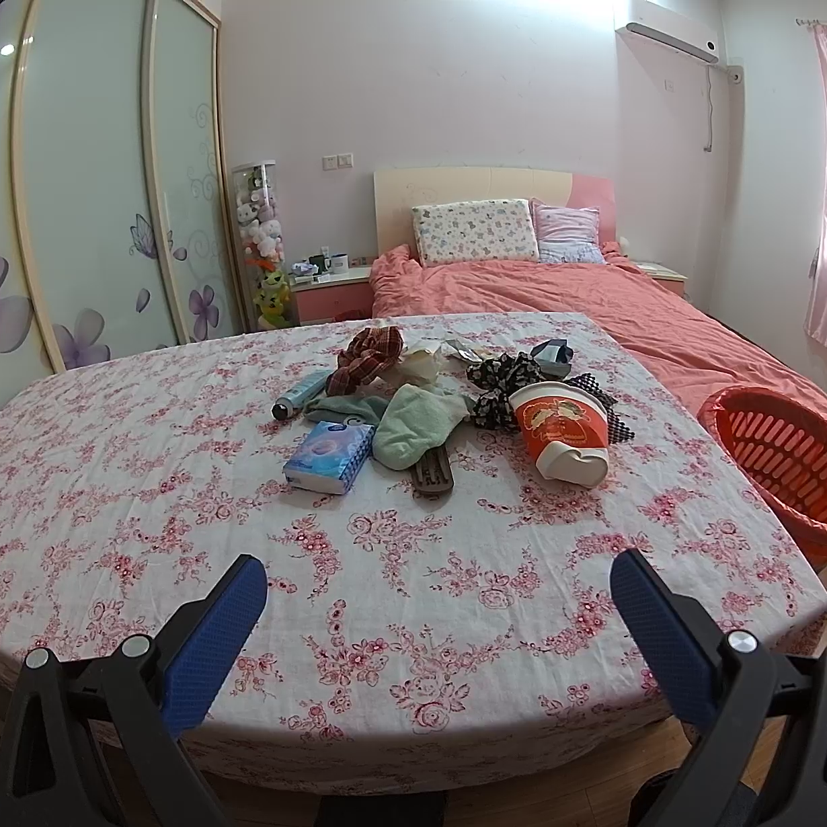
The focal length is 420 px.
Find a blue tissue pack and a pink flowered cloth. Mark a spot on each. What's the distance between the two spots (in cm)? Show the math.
Blue tissue pack: pixel (335, 450), depth ~ 32.3 cm
Pink flowered cloth: pixel (450, 641), depth ~ 21.4 cm
Gap in the image plane ~ 13.8 cm
Depth gap = 32.3 - 21.4 = 10.9 cm
Distance = sqrt(gap in the image plane**2 + depth gap**2) = sqrt(13.8**2 + 10.9**2) = 17.6 cm
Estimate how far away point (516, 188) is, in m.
2.093
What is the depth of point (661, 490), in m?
0.307
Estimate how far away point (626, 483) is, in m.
0.315
